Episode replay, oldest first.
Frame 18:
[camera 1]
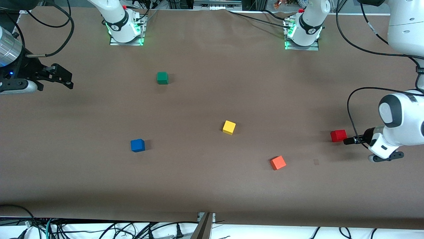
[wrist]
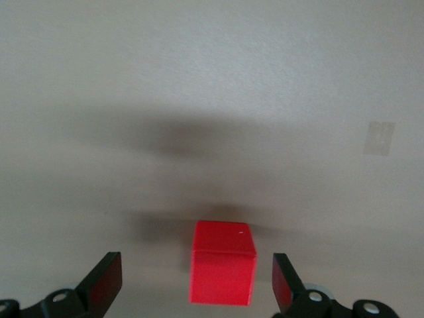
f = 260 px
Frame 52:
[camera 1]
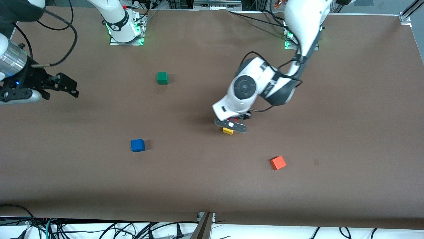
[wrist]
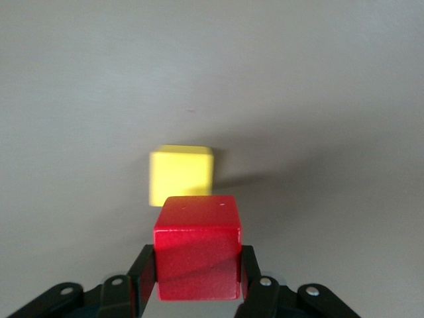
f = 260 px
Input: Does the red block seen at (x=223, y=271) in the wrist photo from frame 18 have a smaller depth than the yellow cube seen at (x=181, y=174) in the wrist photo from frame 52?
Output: yes
